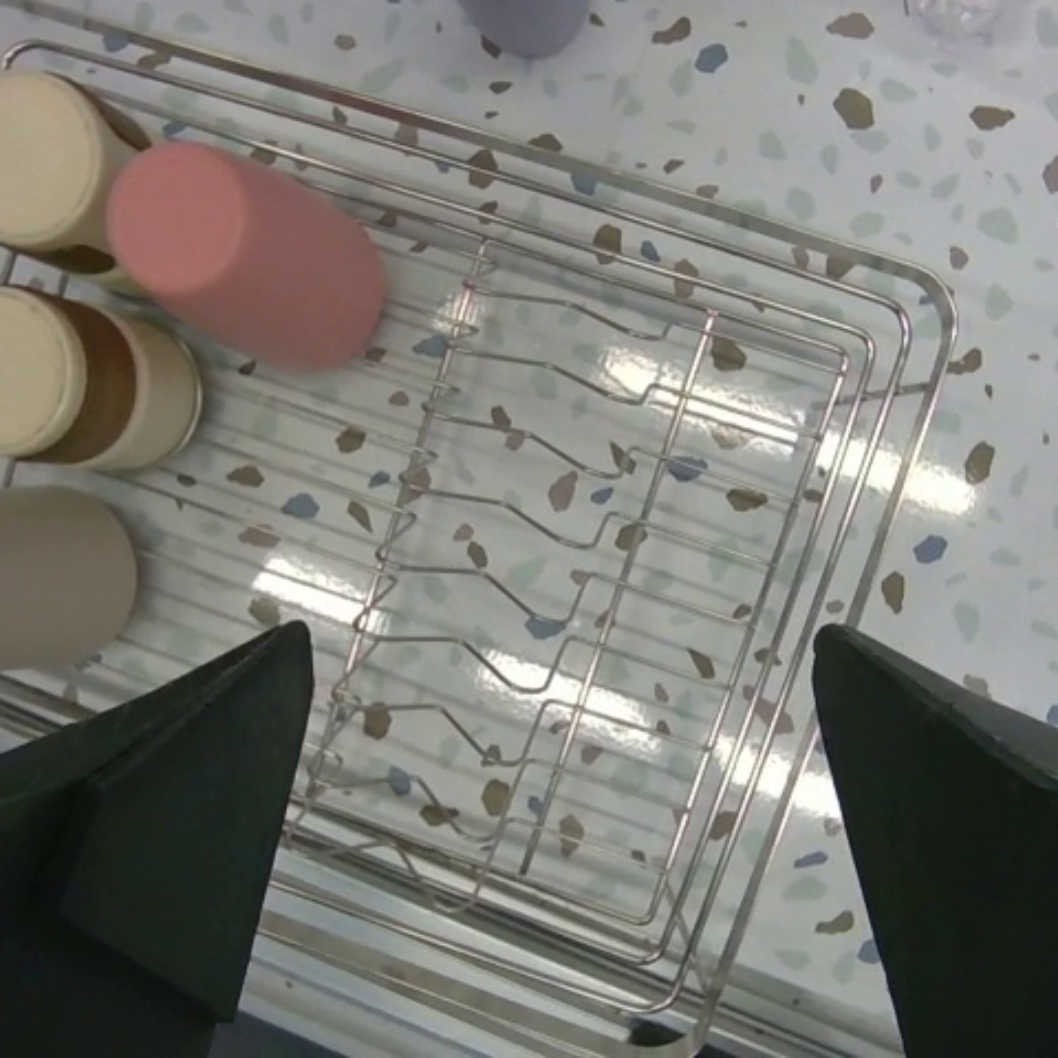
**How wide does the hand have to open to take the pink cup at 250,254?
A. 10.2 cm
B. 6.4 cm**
B.

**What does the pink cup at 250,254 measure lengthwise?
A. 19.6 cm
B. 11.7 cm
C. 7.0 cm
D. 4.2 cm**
B.

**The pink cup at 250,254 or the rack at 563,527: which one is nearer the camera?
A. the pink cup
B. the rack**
A.

